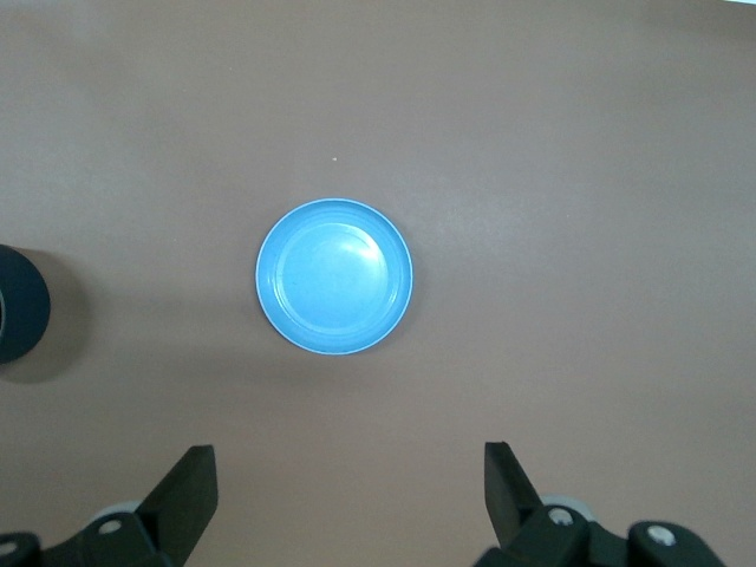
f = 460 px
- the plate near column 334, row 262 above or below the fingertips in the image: above
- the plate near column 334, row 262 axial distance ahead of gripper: 44 cm
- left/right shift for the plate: left: 4 cm
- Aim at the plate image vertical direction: up
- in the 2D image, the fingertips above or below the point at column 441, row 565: above
